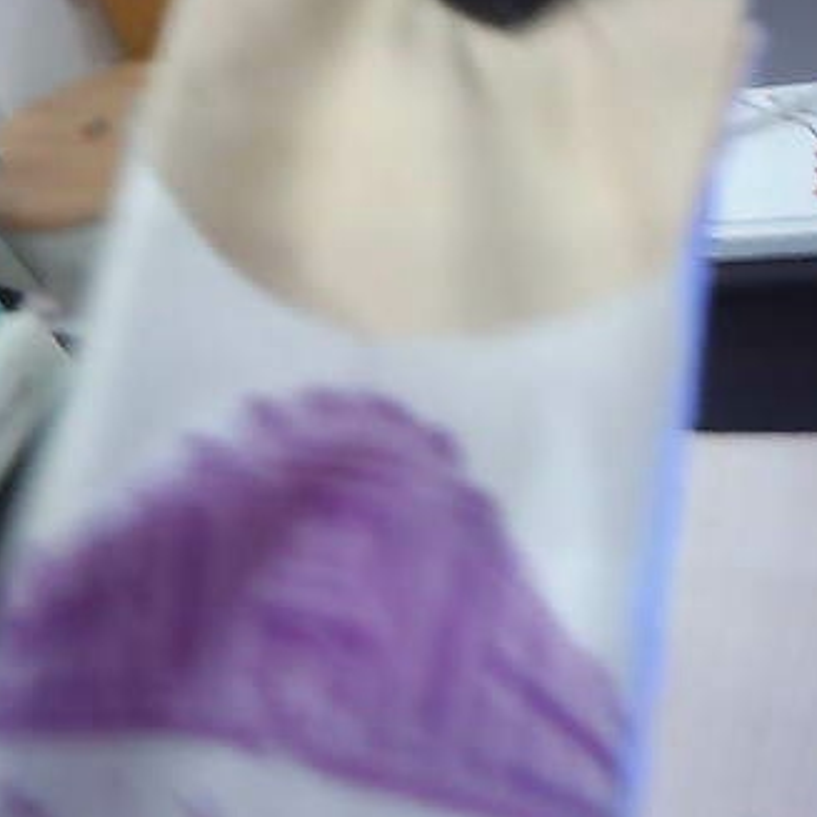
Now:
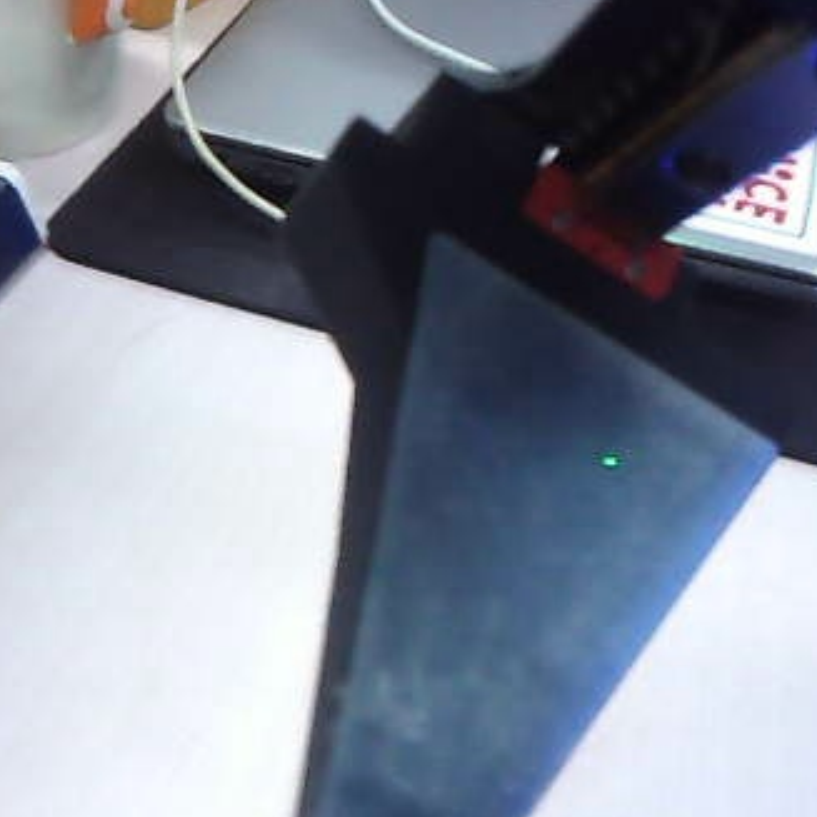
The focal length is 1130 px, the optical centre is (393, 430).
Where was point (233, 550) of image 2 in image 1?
hidden
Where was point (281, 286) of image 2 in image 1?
hidden
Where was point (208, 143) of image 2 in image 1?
hidden
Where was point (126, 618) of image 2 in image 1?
hidden
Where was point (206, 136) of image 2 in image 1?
hidden
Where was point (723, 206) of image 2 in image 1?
out of view
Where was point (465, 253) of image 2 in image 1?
moved
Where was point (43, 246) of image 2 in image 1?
hidden
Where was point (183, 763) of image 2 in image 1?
out of view
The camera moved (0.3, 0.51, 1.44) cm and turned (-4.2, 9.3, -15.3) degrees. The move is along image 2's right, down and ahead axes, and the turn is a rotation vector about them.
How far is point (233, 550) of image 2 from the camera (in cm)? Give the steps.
In image 1: hidden, so can't triangulate
Estimated depth ~ 29.3 cm
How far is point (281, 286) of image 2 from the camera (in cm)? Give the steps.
In image 1: hidden, so can't triangulate
Estimated depth ~ 35.9 cm
